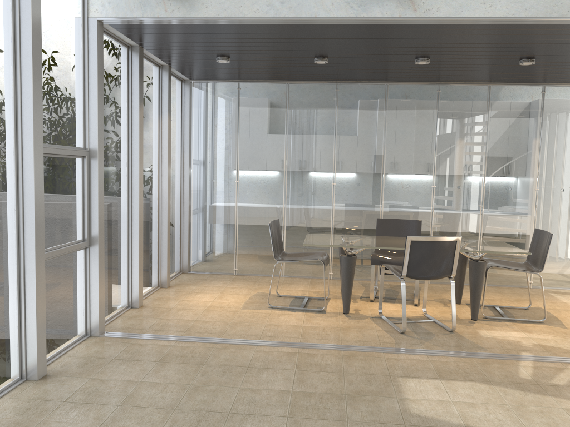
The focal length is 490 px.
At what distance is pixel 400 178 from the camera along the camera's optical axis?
263 inches

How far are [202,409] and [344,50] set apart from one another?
11.7 ft

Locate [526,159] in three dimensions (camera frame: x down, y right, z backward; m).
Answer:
(-0.71, 3.17, -6.49)

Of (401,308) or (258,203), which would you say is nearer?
(401,308)

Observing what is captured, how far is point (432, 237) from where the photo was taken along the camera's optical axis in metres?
4.48

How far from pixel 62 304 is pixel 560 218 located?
19.8ft

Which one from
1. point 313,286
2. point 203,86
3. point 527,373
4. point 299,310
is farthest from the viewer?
point 203,86

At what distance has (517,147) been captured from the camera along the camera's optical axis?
6.49 meters

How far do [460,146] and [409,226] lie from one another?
1397 mm

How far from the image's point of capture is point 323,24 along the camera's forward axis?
407 centimetres

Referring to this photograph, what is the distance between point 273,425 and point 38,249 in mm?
1938

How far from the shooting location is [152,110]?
18.7 ft

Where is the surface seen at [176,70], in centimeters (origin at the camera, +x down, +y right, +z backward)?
(-179, -136, -619)

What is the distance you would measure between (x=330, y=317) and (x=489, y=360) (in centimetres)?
160

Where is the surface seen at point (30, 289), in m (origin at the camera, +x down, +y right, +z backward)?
(0.51, -1.72, -3.33)

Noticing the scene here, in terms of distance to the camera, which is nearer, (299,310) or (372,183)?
(299,310)

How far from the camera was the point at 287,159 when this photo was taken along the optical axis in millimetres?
6803

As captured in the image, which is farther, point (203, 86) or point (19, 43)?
point (203, 86)

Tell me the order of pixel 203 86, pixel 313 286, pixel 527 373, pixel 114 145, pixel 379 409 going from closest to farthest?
pixel 379 409, pixel 527 373, pixel 114 145, pixel 313 286, pixel 203 86

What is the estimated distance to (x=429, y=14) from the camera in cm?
383

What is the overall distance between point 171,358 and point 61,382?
0.80 meters

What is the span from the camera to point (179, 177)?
269 inches

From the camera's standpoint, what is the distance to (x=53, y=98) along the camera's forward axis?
367 cm
